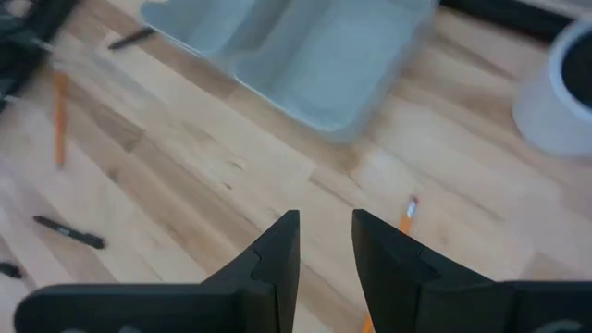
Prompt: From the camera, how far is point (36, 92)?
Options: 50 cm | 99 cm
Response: 50 cm

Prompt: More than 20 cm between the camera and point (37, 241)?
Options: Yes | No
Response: Yes

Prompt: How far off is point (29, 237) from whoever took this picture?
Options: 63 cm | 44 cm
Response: 44 cm

